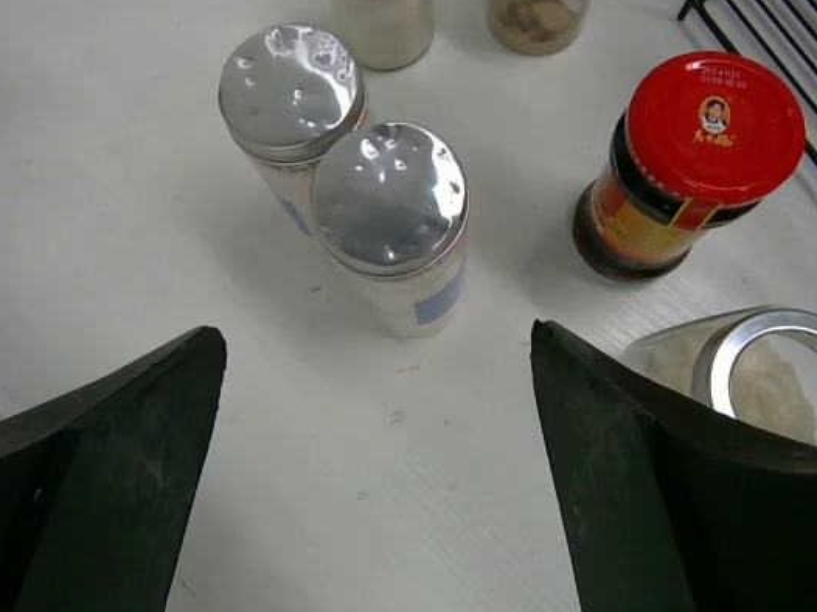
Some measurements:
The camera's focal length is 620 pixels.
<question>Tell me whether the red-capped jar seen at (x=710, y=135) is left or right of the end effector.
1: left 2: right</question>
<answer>2</answer>
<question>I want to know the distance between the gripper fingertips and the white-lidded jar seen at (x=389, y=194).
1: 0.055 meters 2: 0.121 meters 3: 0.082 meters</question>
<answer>3</answer>
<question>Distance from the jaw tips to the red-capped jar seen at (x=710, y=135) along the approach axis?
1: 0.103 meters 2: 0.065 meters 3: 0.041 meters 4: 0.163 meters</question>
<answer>1</answer>
